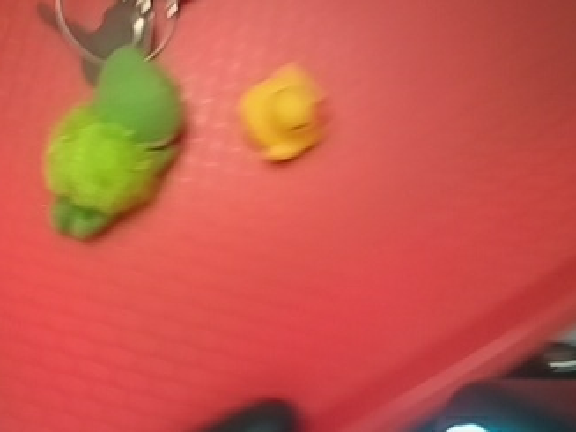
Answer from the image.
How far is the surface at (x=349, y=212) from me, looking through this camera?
It's roughly 24.4 centimeters from the lens.
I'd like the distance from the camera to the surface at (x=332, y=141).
Depth: 24.4 centimeters.
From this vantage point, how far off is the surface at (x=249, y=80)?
Somewhere near 24.2 centimeters.
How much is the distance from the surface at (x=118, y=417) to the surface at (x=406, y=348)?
~12.3 centimeters
